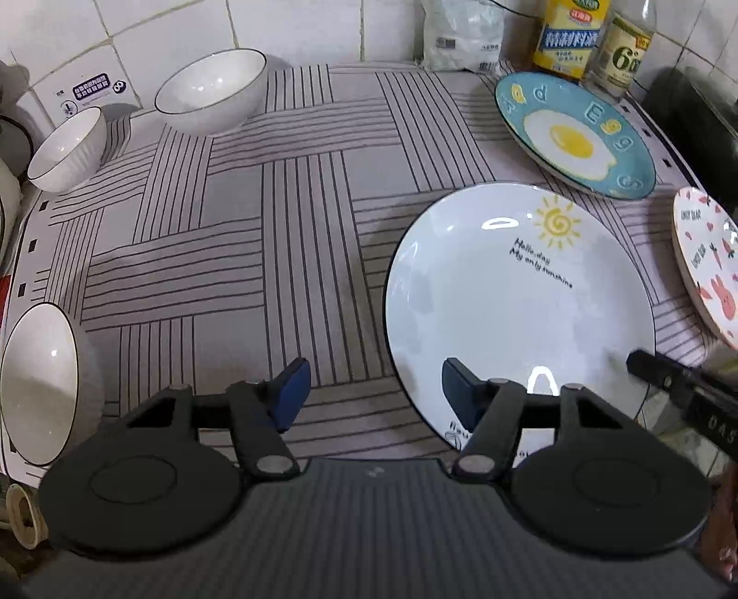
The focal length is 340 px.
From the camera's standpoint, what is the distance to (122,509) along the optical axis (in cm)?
3.8

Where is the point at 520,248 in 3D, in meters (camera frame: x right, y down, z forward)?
(0.110, -0.028, 0.241)

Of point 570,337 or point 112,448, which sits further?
point 570,337

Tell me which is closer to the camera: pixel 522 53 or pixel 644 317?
pixel 644 317

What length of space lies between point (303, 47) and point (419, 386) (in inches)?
15.35

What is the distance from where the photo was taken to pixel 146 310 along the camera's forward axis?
0.226 m

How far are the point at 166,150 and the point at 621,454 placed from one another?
0.407m

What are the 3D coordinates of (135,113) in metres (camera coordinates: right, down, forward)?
(-0.306, -0.222, 0.326)

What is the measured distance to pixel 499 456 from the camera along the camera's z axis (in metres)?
0.062

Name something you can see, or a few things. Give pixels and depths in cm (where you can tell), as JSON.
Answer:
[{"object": "pink rabbit plate", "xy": [706, 262]}, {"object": "blue fried-egg plate", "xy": [577, 133], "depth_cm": 31.0}, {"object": "yellow sun", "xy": [558, 223], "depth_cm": 23.8}, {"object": "white bag", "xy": [461, 32], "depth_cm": 29.5}, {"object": "striped mat", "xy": [276, 230], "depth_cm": 25.5}]

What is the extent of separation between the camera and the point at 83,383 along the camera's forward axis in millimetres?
152

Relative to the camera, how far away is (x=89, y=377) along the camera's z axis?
0.162 m

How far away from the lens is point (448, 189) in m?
0.273

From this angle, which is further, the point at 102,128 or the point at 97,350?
the point at 102,128

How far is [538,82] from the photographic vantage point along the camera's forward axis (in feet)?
1.060

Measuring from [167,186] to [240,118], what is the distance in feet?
0.312

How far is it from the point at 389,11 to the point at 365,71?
0.085m

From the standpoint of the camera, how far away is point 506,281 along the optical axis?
232mm
